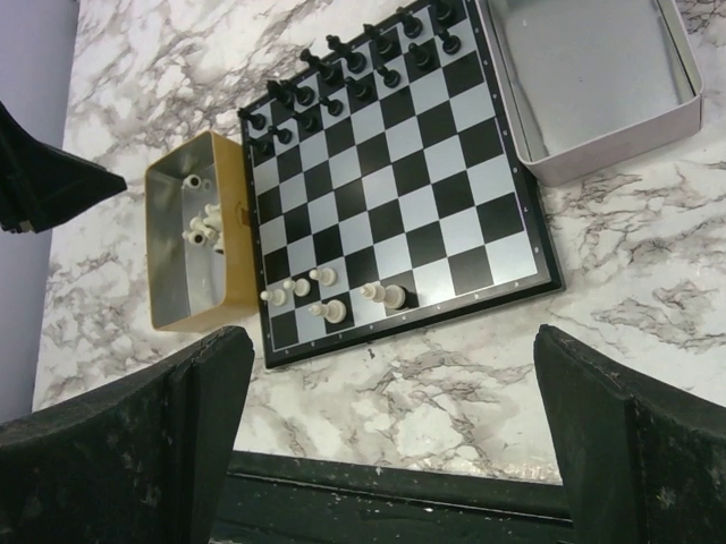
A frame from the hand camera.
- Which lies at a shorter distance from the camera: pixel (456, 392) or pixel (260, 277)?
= pixel (456, 392)
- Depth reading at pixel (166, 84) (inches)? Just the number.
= 26.4
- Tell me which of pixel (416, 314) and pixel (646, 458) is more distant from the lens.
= pixel (416, 314)
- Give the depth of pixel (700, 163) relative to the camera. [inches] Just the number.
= 11.8
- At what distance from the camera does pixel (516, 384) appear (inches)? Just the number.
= 13.7
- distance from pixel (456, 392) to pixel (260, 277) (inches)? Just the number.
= 8.9
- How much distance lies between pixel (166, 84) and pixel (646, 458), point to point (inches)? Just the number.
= 28.4
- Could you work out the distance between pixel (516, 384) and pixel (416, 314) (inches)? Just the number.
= 3.6
